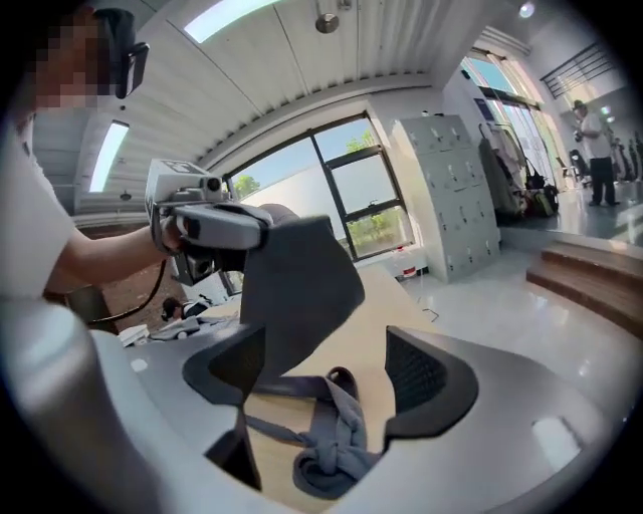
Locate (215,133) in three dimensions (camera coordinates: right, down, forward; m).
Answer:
(-1.560, -1.719, 1.501)

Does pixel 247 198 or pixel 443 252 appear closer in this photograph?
pixel 443 252

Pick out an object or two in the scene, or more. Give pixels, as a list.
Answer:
- knotted strap (334, 442)

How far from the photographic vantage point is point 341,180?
2.045 m

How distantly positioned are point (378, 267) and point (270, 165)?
245.5 cm

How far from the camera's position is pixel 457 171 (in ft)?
3.761

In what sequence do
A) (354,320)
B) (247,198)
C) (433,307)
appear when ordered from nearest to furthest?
1. (354,320)
2. (433,307)
3. (247,198)

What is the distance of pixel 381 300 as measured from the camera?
0.335m

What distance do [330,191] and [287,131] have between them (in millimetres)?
1099

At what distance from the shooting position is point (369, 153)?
188.7cm

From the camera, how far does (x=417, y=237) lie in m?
1.852

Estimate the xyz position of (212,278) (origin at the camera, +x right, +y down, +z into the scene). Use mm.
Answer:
(-2134, 453, 2437)

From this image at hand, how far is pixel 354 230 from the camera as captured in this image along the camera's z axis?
2171mm

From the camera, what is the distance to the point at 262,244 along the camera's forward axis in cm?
11.8

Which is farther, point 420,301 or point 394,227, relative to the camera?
point 394,227

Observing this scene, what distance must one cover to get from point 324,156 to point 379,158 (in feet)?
2.652

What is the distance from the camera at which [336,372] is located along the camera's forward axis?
0.591 feet

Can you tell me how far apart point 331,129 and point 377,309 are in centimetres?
259.2
